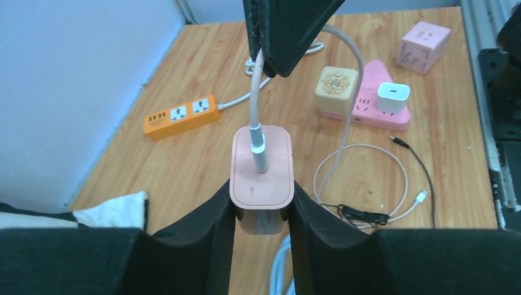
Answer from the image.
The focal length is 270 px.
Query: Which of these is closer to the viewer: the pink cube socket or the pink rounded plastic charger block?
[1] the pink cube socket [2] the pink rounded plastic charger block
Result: [2] the pink rounded plastic charger block
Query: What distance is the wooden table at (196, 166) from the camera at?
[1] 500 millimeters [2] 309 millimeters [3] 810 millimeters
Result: [1] 500 millimeters
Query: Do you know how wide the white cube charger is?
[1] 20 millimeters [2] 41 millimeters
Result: [2] 41 millimeters
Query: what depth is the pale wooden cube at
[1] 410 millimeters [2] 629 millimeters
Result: [1] 410 millimeters
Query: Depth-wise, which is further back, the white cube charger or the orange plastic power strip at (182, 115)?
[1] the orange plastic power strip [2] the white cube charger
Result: [1] the orange plastic power strip
